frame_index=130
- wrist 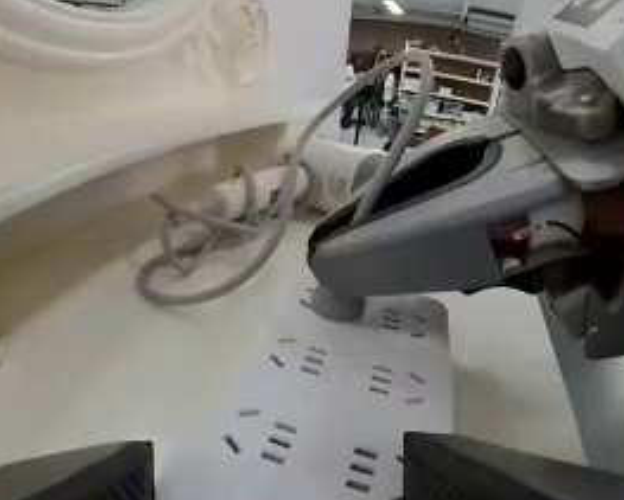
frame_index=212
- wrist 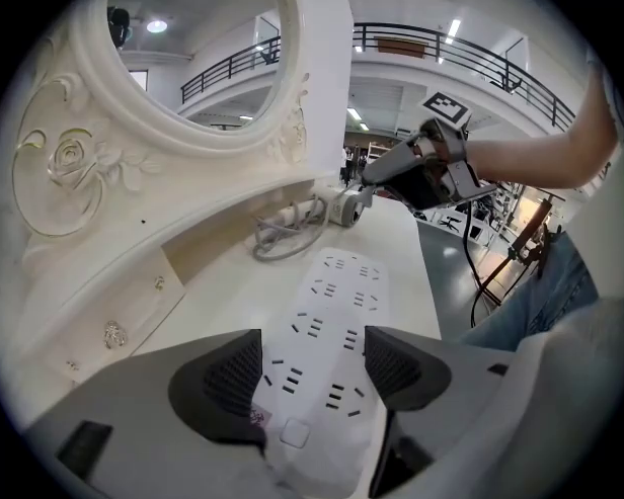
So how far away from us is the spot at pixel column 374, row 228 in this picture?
0.334 m
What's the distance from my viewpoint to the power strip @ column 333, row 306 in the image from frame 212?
0.115 m
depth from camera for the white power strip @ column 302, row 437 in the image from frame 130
0.102 m
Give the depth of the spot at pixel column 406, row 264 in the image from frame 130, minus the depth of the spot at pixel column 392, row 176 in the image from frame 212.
-0.054 m
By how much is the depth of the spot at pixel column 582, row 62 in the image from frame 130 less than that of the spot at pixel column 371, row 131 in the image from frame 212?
3.852 m
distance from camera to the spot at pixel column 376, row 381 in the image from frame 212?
0.068 m
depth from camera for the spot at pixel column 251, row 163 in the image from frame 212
0.312 m
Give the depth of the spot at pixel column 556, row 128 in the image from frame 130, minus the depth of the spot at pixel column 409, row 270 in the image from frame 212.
-0.099 m
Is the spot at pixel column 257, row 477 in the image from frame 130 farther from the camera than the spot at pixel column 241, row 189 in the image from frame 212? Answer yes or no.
no
